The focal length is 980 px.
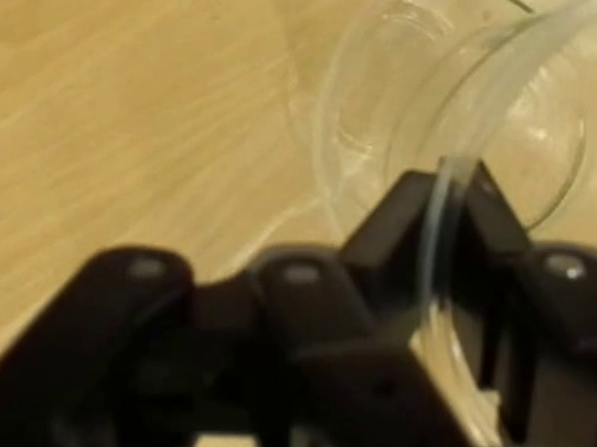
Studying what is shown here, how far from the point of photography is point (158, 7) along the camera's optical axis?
30.6cm

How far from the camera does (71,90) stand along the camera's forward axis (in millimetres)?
307

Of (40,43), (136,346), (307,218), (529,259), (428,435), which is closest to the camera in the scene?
(428,435)

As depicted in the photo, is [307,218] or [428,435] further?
[307,218]

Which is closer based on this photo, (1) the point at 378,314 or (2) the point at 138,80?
(1) the point at 378,314

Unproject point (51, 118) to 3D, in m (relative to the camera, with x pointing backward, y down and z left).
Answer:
(-0.308, -0.033, 0.078)

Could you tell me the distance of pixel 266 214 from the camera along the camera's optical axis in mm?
327

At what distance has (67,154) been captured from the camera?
0.311 m

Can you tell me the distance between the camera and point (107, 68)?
0.307m

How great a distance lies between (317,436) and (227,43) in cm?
23.0

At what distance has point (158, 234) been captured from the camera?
322 mm

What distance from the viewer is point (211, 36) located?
0.311m

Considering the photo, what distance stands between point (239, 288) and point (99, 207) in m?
0.206

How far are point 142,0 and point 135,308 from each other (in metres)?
0.209

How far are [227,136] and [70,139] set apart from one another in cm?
5.0

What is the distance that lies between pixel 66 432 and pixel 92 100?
22.6 centimetres

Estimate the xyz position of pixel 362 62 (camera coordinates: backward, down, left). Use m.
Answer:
(-0.319, -0.053, -0.021)

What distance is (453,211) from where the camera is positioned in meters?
0.153

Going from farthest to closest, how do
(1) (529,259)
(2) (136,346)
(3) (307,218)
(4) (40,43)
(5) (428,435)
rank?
(3) (307,218) → (4) (40,43) → (1) (529,259) → (2) (136,346) → (5) (428,435)

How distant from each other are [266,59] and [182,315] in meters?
0.209

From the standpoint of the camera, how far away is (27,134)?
1.008ft

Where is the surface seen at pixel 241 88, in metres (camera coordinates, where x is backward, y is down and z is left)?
(-0.316, -0.044, 0.019)

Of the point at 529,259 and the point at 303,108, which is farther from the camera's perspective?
the point at 303,108
